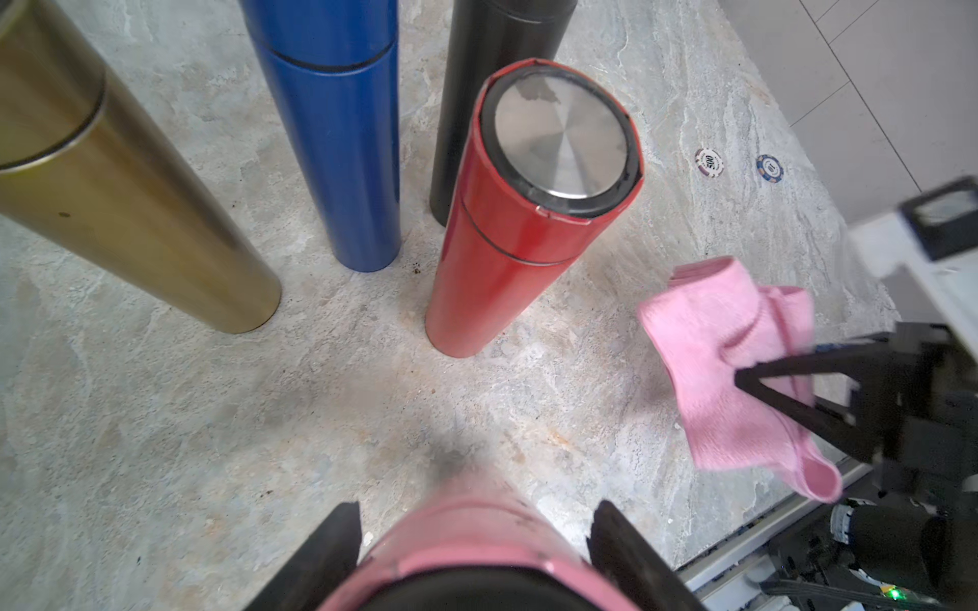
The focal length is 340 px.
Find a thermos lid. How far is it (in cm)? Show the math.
Pixel: (324, 34)
Edge pixels: (252, 35), (396, 35)
Size in the image = 396 − 252 = 144 px
Actual size ≈ 5.5 cm
Depth = focal length × actual size / size in the image = 340 × 5.5 / 144 = 13.0 cm
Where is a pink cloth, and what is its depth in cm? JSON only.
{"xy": [721, 323], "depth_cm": 25.9}
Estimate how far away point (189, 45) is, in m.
0.34
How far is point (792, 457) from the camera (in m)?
0.24
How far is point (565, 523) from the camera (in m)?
0.30
